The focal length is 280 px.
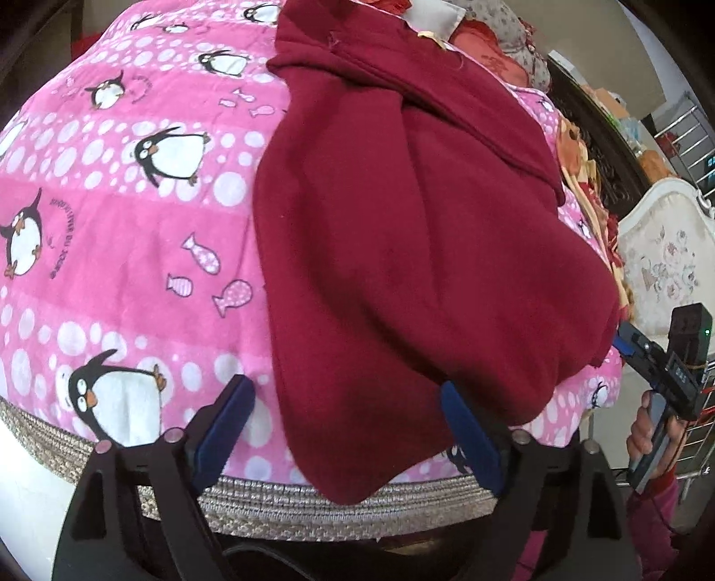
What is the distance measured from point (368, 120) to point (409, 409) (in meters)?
0.195

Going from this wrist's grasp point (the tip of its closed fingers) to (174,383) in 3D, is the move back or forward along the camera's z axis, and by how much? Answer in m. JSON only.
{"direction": "back", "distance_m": 0.024}

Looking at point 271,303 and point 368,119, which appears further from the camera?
point 368,119

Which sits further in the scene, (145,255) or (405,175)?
(405,175)

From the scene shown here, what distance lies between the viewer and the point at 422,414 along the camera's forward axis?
12.6cm

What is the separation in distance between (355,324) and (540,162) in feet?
1.132

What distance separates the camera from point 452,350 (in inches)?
5.26

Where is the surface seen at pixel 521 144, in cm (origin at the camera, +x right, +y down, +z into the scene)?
(23.0, -21.2, 25.8)

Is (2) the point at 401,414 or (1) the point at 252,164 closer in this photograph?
(2) the point at 401,414

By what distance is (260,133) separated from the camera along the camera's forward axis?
0.155 m

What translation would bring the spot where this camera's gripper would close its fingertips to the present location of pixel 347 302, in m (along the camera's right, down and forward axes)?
(0.001, -0.036, 0.004)

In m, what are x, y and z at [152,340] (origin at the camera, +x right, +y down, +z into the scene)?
(-0.093, 0.017, 0.107)

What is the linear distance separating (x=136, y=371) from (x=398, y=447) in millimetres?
135

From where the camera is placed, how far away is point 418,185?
0.162 m

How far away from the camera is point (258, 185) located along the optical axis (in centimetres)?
13.7

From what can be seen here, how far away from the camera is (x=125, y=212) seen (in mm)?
109

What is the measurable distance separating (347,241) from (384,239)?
0.066 feet

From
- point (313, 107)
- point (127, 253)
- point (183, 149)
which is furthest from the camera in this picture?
point (313, 107)

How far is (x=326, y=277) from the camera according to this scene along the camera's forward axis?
135mm

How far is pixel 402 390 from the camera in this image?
0.127 metres

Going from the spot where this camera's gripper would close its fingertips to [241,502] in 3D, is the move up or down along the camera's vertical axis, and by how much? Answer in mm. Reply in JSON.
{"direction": "down", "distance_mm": 62}

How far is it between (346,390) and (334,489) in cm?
5.4

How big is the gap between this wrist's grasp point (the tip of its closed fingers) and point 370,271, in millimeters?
54

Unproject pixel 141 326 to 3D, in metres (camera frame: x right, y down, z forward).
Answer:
(-0.099, 0.010, 0.106)

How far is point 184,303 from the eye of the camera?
0.117m

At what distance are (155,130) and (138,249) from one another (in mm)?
96

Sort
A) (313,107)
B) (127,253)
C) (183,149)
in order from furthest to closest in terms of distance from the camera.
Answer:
1. (313,107)
2. (183,149)
3. (127,253)
